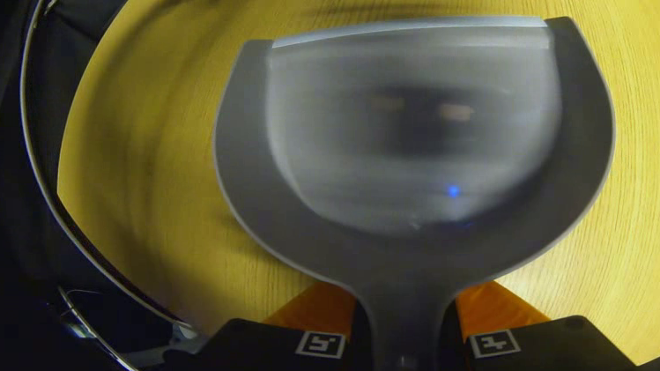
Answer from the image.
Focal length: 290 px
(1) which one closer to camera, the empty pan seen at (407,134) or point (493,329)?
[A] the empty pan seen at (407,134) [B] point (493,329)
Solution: B
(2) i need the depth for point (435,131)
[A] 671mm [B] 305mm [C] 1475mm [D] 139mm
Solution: D
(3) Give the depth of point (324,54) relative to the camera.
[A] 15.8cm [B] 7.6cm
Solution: A
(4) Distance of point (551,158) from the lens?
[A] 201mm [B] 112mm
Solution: B
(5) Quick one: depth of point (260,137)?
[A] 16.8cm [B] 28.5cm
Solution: A
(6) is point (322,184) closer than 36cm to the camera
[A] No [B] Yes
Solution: B
